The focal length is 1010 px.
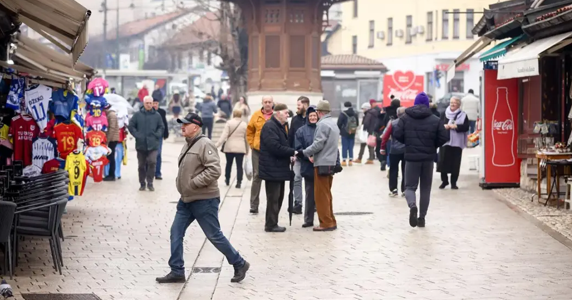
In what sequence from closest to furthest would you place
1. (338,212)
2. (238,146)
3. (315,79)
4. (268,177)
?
(268,177), (338,212), (238,146), (315,79)

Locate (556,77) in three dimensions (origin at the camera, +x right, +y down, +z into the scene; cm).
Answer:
(463, -124, 1734)

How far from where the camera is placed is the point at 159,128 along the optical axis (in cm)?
1911

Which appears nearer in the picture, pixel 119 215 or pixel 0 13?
pixel 0 13

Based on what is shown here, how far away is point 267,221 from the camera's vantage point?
1332 centimetres

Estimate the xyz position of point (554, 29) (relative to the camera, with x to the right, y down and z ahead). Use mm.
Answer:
(4163, -1873, 15682)

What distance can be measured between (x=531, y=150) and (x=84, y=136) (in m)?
7.78

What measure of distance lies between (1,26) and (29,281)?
12.0ft

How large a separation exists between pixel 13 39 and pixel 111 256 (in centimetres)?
548

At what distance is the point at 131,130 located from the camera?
738 inches

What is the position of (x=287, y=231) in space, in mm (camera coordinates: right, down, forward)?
(25, 1083, 13516)

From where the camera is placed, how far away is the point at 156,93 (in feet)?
130

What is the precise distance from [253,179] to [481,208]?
143 inches

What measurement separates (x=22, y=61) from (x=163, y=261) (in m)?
5.67

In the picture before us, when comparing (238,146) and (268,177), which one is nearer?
(268,177)

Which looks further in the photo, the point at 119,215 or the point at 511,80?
the point at 511,80

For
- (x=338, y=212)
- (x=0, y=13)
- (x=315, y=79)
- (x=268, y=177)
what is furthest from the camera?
(x=315, y=79)

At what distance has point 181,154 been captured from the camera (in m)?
9.84

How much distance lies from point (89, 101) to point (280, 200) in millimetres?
6328

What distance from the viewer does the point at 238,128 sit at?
60.3ft

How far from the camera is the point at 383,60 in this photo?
66.7 m

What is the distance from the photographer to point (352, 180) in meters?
21.9

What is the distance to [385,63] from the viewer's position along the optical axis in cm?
6655
